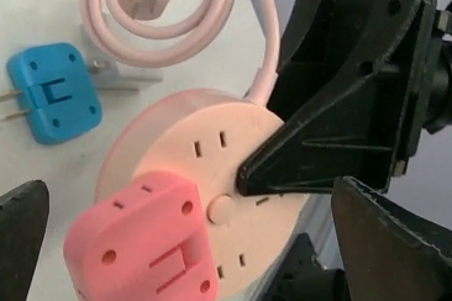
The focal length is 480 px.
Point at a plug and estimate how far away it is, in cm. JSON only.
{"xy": [142, 265], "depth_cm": 17.6}
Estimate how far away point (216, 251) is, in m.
0.22
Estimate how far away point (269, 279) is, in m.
0.51
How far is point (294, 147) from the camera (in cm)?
22.1
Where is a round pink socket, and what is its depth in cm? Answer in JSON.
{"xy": [185, 146], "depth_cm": 19.8}
